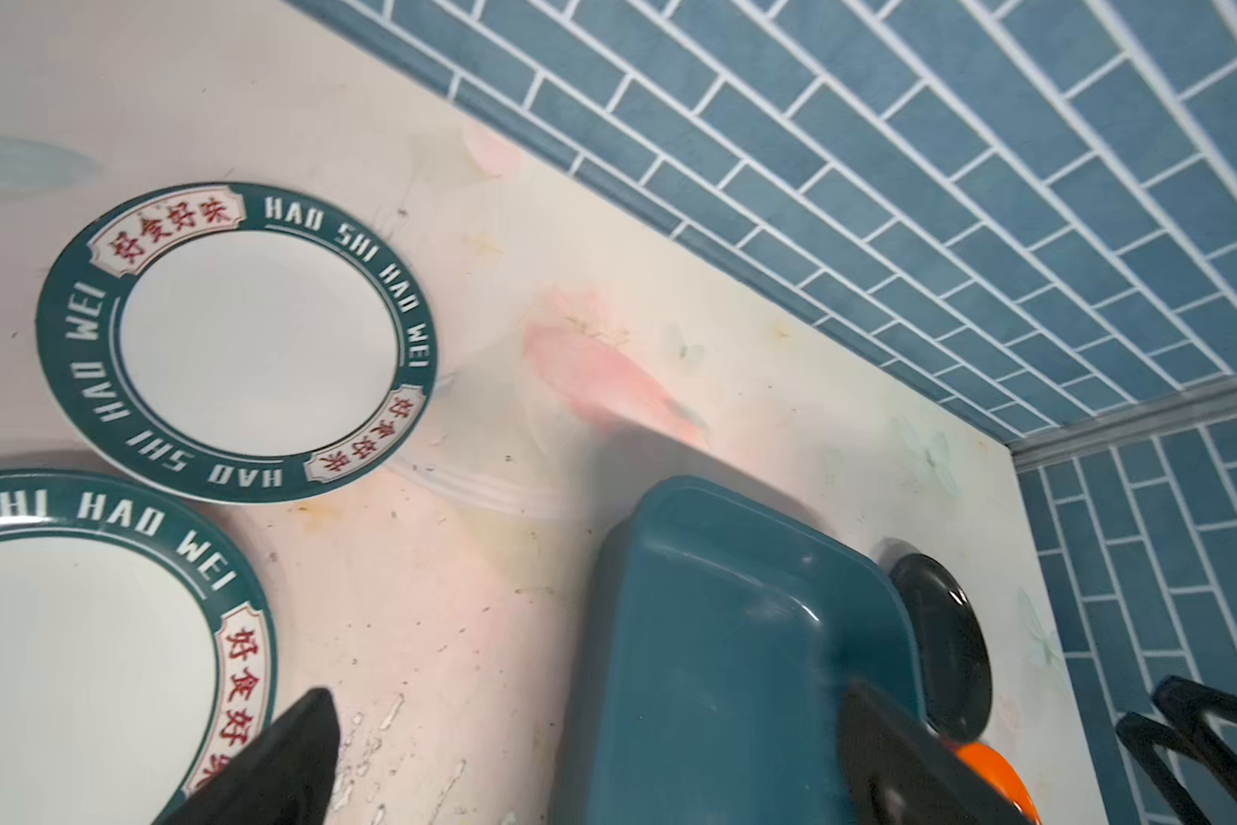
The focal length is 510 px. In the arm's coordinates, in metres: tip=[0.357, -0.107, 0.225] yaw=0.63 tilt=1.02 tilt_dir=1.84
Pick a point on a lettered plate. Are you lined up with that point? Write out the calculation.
Lettered plate: pixel (234, 321)
Where the gripper would land, going straight down: (368, 695)
Offset right in the picture ≈ -0.104 m
Offset up in the picture ≈ 0.177 m
Picture right, in the arm's axes = (cos(yaw), sin(yaw)) = (cos(0.63), sin(0.63)) = (0.808, 0.589)
Picture up, in the arm's axes = (-sin(yaw), cos(yaw)) = (-0.589, 0.808)
Move = offset right × picture right + offset up × picture up = -0.104 × (0.808, 0.589) + 0.177 × (-0.589, 0.808) = (-0.188, 0.082) m
Goal = tip + move = (0.357, -0.107) + (-0.188, 0.082) = (0.169, -0.025) m
Distance to move = √((-0.188)² + 0.082²) = 0.205 m
Lined up (within 0.02 m)? 0.205 ≥ 0.02, so no
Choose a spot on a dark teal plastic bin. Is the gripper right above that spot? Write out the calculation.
Dark teal plastic bin: pixel (738, 614)
Where the gripper would land, going straight down: (368, 695)
Offset right in the picture ≈ 0.253 m
Offset up in the picture ≈ 0.046 m
Picture right, in the arm's axes = (cos(yaw), sin(yaw)) = (cos(0.63), sin(0.63)) = (0.808, 0.589)
Picture up, in the arm's axes = (-sin(yaw), cos(yaw)) = (-0.589, 0.808)
Move = offset right × picture right + offset up × picture up = 0.253 × (0.808, 0.589) + 0.046 × (-0.589, 0.808) = (0.177, 0.186) m
Goal = tip + move = (0.357, -0.107) + (0.177, 0.186) = (0.534, 0.079) m
Distance to move = √(0.177² + 0.186²) = 0.257 m
Lined up (within 0.02 m)? 0.257 ≥ 0.02, so no
